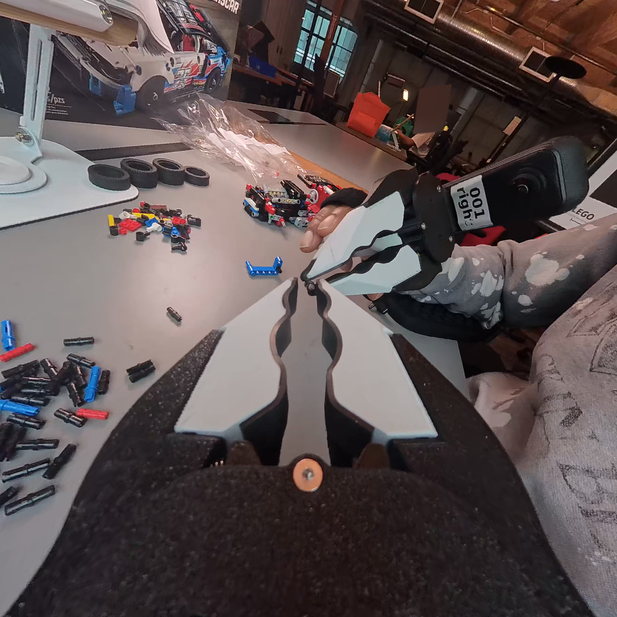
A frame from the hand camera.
<question>How far from the camera would you say the surface at (346, 436) is? A rough figure will do.</question>
<answer>around 7 cm</answer>
<question>Is the surface at (352, 426) or is the surface at (289, 439) the farther one from the camera?</question>
<answer>the surface at (289, 439)</answer>
<question>Report the depth value at the surface at (106, 150). A rough figure will do.</question>
<answer>around 40 cm</answer>
<question>How far away from the viewer does the surface at (324, 108) sit? A rough figure will do.</question>
<answer>around 322 cm</answer>
<question>Estimate the distance between the camera and the surface at (284, 212). A rough figure will do.</question>
<answer>around 41 cm</answer>
<question>How far is the surface at (393, 81) from me, looking through this camera? A rough figure will do.</question>
<answer>around 485 cm</answer>
